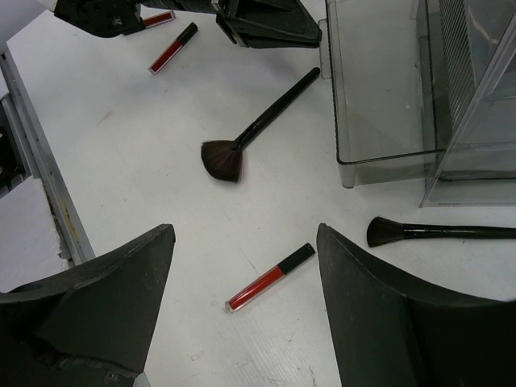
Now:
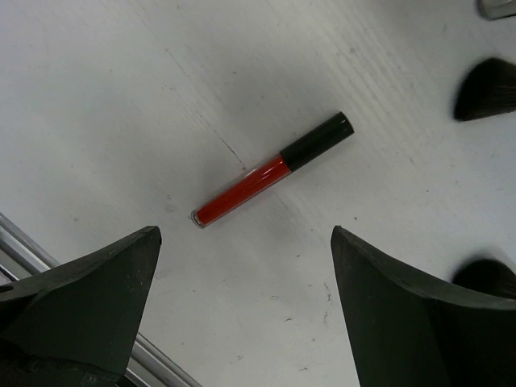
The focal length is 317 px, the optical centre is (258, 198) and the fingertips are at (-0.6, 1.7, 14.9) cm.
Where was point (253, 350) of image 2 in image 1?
out of view
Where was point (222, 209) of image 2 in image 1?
[244, 299]
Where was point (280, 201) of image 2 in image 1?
[279, 298]
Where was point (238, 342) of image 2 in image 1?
out of view
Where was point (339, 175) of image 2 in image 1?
[312, 280]
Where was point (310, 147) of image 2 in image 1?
[293, 260]
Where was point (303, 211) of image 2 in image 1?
[292, 305]
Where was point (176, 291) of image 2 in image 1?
[203, 372]
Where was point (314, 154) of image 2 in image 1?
[296, 266]
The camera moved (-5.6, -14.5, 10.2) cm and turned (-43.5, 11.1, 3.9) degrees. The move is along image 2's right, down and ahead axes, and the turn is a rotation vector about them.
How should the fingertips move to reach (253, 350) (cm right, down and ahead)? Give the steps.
Same point in image 1: out of view, so can't triangulate
Depth ~ 24.2 cm
Right of the camera = (x - centre x) * depth / focal length = (253 - 258) * 24.2 / 317 = -0.4 cm
Down from the camera = (y - centre y) * depth / focal length = (350 - 198) * 24.2 / 317 = 11.6 cm
Offset = (right, down, depth) - fingertips = (-0.4, 11.6, 24.2) - (-0.6, 1.7, 14.9) = (0.2, 9.9, 9.3) cm
Would the fingertips close on that exact spot? no
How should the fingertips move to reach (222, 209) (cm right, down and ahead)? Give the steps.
Same point in image 1: (244, 299)
Lens distortion: small
Without the rotation = (244, 299) rotated by (43.5, -11.1, -3.9) degrees = (174, 46)
Disparity in y = 46 - 209 = -163 px
Pixels from centre = 46 - 198 = -152 px
Depth = (focal length * move down - pixels from centre * move ahead) / disparity = (317 * (-14.5) - (-152) * 10.2) / (-163) = (-4596.5 - (-1550.4)) / (-163) = -3046.1 / (-163) = 18.7 cm
Right of the camera = (x - centre x) * depth / focal length = (222 - 258) * 18.7 / 317 = -2.1 cm
Down from the camera = (y - centre y) * depth / focal length = (209 - 198) * 18.7 / 317 = 0.6 cm
Offset = (right, down, depth) - fingertips = (-2.1, 0.6, 18.7) - (-0.6, 1.7, 14.9) = (-1.5, -1.1, 3.8) cm
Would the fingertips close on that exact spot? no
